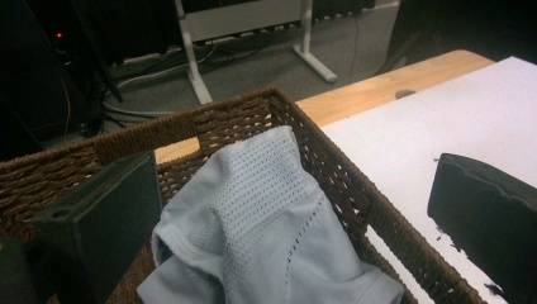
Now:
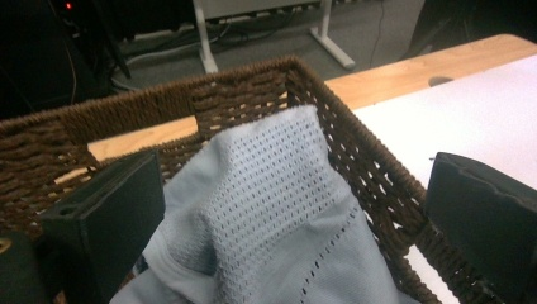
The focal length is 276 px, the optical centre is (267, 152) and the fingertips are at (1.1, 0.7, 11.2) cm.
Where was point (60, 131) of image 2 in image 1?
[92, 154]
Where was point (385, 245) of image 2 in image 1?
[350, 227]
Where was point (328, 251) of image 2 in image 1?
[305, 230]
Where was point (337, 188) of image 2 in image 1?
[308, 184]
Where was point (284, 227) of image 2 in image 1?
[271, 213]
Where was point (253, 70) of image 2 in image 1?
[243, 98]
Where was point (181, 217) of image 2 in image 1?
[195, 214]
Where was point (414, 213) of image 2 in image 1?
[365, 199]
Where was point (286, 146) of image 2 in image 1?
[270, 156]
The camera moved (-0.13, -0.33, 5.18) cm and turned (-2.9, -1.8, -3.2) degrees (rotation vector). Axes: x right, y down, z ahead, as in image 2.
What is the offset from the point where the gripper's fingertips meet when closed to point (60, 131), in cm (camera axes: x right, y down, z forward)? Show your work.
In image 1: (92, 154)
Lens distortion: small
Without the rotation = (92, 154) rotated by (2.9, 1.8, 3.2) degrees = (104, 131)
Parallax in x = 104 − 60 = 44 px
Pixels from centre = 104 − 267 = -163 px
Depth = (focal length × move right − pixels from centre × move ahead) ÷ parallax = (276 × (-0.13) − (-163) × 5.18) ÷ 44 = (-35.88 − (-844.34)) ÷ 44 = 808.46 ÷ 44 = 18.4 cm
Right of the camera ≈ -14.0 cm
Down from the camera ≈ -1.4 cm
From the fingertips = (right, down, depth) − fingertips = (-14.0, -1.4, 18.4) − (1.1, 0.7, 11.2) = (-15.1, -2.1, 7.2) cm
Is that point where the fingertips would close? no
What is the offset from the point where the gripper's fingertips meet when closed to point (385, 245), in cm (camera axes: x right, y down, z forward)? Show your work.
In image 1: (350, 227)
Lens distortion: small
Without the rotation = (350, 227) rotated by (2.9, 1.8, 3.2) degrees = (354, 218)
Parallax in x = 354 − 385 = -31 px
Pixels from centre = 354 − 267 = 87 px
Depth = (focal length × move right − pixels from centre × move ahead) ÷ parallax = (276 × (-0.13) − 87 × 5.18) ÷ (-31) = (-35.88 − 450.66) ÷ (-31) = -486.54 ÷ (-31) = 15.7 cm
Right of the camera = (x − centre x) × depth ÷ focal length = (385 − 267) × 15.7 ÷ 276 = 6.7 cm
Down from the camera = (y − centre y) × depth ÷ focal length = (245 − 152) × 15.7 ÷ 276 = 5.3 cm
From the fingertips = (right, down, depth) − fingertips = (6.7, 5.3, 15.7) − (1.1, 0.7, 11.2) = (5.6, 4.6, 4.5) cm
Is that point where the fingertips would close? no
